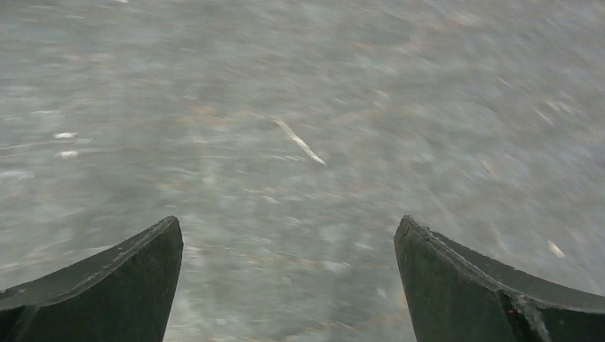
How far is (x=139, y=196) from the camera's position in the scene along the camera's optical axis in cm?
33.5

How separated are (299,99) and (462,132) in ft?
0.515

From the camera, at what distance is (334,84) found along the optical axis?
1.286 ft

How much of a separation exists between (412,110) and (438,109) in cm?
2.5

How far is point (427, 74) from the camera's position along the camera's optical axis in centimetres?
39.6

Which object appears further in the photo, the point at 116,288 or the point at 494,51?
the point at 494,51

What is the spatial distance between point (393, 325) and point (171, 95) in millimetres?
299

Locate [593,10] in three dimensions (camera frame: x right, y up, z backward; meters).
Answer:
(0.324, 0.179, -0.436)

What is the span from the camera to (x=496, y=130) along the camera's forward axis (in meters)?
0.361

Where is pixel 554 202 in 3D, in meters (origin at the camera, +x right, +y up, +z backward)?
(0.211, -0.026, -0.325)

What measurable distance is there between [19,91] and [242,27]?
0.820 ft

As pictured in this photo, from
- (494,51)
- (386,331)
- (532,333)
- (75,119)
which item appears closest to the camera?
(532,333)

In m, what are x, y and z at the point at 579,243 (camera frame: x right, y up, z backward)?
(0.220, -0.058, -0.307)

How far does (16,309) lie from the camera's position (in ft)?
0.195

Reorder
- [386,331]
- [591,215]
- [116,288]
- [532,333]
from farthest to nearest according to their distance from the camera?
[591,215] > [386,331] > [116,288] > [532,333]

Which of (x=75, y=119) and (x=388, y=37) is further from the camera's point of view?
(x=388, y=37)

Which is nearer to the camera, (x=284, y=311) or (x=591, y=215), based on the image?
(x=284, y=311)

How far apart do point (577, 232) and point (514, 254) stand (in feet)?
0.187

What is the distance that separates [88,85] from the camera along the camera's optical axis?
40.1 centimetres

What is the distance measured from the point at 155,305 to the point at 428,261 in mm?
84

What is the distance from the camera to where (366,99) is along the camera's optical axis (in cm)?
38.2

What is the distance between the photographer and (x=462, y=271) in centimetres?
9.2

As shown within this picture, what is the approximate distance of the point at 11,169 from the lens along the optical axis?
352 millimetres
